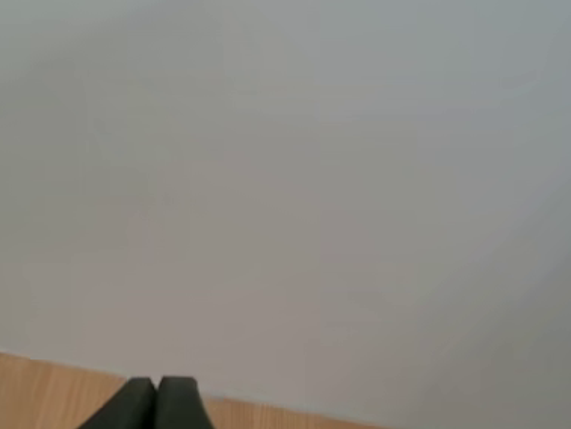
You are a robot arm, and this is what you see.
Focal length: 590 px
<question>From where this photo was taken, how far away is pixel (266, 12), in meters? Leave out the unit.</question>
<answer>0.348</answer>
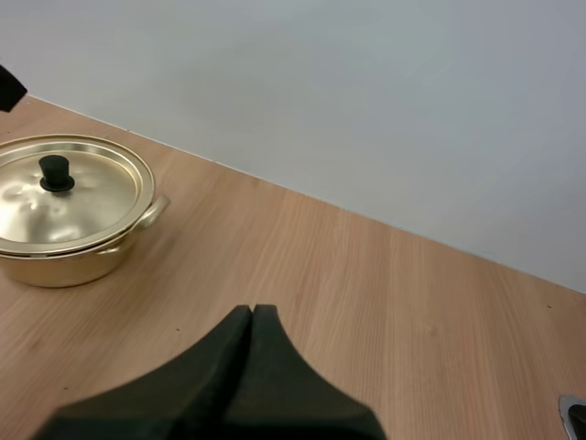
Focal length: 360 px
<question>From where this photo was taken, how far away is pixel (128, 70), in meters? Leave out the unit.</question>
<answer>0.473</answer>
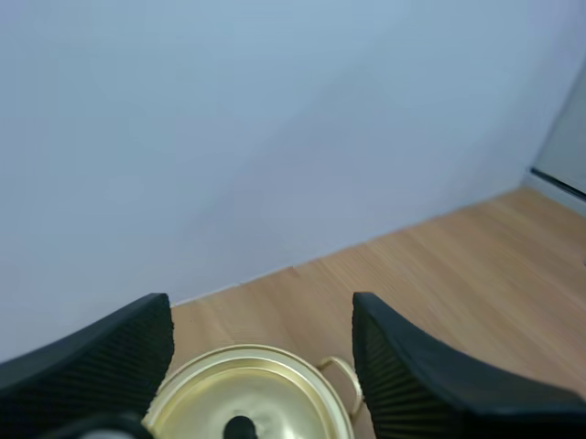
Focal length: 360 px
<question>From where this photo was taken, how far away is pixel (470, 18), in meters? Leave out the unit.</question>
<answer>0.408</answer>
